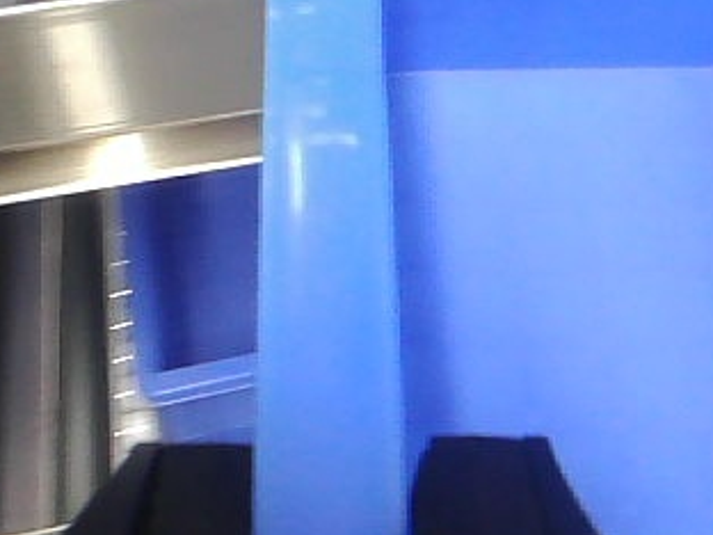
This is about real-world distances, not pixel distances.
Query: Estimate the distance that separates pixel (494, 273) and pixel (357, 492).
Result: Around 22.7 cm.
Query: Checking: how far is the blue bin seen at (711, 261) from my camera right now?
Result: Roughly 31.3 cm from the viewpoint.
